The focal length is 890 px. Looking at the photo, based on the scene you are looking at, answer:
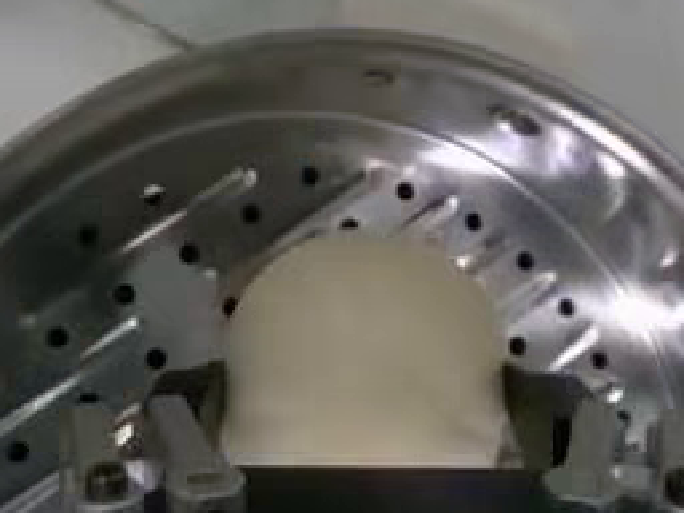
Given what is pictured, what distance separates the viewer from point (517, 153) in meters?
0.284

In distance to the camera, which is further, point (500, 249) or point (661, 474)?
point (500, 249)

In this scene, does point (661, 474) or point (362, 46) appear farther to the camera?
point (362, 46)

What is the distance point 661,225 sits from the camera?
0.270 m

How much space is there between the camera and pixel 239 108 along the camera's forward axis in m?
0.273

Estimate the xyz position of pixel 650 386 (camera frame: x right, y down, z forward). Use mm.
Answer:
(100, 42, 294)

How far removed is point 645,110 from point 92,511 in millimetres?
444

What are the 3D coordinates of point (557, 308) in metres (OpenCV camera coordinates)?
(0.071, 0.017, 0.295)

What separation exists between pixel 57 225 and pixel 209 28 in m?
0.208

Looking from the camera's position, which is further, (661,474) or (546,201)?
(546,201)

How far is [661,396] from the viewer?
11.58 inches

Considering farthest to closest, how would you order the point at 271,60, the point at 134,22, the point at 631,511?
the point at 134,22, the point at 271,60, the point at 631,511

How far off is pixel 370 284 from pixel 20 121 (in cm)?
26.2

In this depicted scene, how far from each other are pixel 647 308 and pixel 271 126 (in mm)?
135

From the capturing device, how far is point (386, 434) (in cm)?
21.7

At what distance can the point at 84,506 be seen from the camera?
0.145m

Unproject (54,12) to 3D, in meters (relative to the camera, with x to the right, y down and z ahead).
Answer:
(-0.144, -0.123, 0.433)

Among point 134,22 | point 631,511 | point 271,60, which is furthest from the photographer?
point 134,22

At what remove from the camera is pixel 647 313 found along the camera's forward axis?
0.291 m

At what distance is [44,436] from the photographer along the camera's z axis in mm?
277

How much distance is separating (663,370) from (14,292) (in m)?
0.207

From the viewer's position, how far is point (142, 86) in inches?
10.30

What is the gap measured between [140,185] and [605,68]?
330 mm
